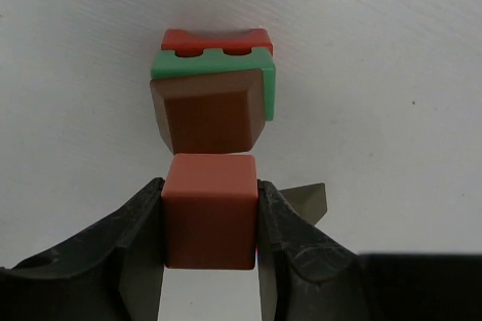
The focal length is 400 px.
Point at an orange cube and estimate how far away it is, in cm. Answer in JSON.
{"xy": [210, 232], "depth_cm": 12.7}
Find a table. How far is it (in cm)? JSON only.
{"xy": [419, 17], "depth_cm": 23.8}
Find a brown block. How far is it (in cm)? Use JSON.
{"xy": [209, 114], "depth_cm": 17.2}
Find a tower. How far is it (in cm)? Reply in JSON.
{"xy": [212, 88], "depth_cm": 17.0}
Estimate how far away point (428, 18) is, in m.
0.238
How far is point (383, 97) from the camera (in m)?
0.265
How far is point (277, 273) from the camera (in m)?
0.081
